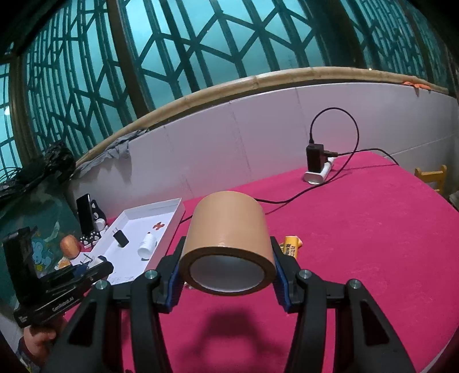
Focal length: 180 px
Question: Is the brown tape roll more than 21 millimeters in width?
Answer: Yes

Question: Estimate how far the tray seen at (175, 222) lies from the brown tape roll seen at (228, 229) in the physical scene. No need to be exact.
Answer: From the brown tape roll to the tray it is 377 millimeters.

Question: Pick the nearer of the tray and the brown tape roll.
Answer: Between the tray and the brown tape roll, the one more in the foreground is the brown tape roll.

